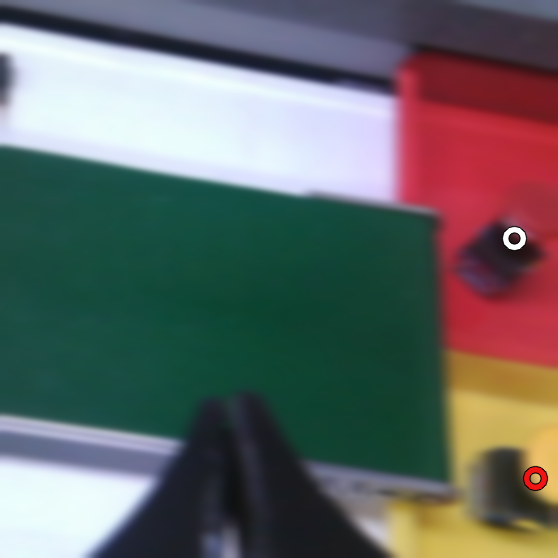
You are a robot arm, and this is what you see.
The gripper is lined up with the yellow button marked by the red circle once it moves 13.3 centimetres to the right and 10.9 centimetres down.
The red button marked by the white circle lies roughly 29.6 centimetres from the fingertips.
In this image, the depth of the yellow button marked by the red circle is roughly 27.4 centimetres.
